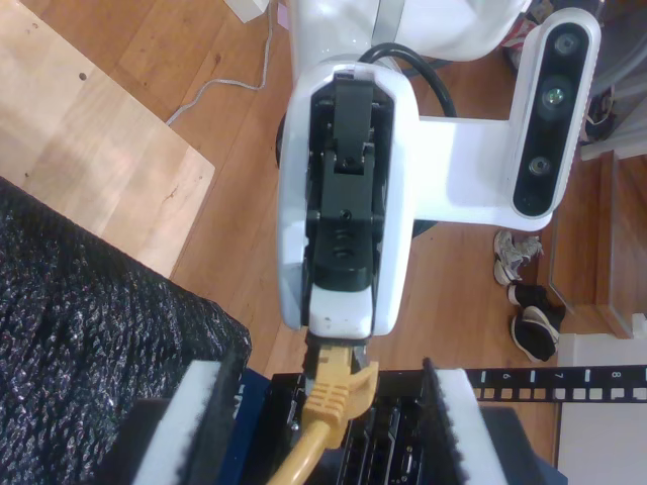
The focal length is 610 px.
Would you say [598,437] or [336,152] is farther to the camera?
[598,437]

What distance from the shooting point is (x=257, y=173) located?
1.910m

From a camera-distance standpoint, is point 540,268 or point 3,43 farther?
point 540,268

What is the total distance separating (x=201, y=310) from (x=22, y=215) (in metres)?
0.184

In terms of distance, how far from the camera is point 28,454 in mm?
457

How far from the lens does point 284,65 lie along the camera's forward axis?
207.1cm

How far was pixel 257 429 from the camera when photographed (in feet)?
2.270

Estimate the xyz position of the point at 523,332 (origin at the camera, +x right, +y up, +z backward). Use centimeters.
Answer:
(93.3, -45.1, -300.5)

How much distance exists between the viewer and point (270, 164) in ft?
6.423

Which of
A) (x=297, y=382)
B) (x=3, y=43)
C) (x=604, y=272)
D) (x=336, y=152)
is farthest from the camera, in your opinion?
(x=604, y=272)

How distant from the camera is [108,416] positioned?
50.5 centimetres

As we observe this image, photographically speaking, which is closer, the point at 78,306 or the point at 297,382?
the point at 78,306

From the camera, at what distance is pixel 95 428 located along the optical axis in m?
0.496

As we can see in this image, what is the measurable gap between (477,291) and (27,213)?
2532 millimetres

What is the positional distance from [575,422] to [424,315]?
4.493 ft

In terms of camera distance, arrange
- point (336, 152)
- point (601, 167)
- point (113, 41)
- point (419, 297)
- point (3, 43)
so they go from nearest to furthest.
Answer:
point (336, 152) < point (3, 43) < point (113, 41) < point (419, 297) < point (601, 167)

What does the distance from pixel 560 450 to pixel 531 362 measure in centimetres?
51.7

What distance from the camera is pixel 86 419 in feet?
1.608

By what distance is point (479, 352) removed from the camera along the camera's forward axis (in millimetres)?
2759

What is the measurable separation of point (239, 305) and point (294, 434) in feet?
3.682

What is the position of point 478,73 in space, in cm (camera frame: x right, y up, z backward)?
(74.5, 84.2, -312.2)

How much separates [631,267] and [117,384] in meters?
3.319

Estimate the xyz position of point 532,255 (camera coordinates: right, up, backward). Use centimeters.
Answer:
(101.6, -7.6, -312.1)
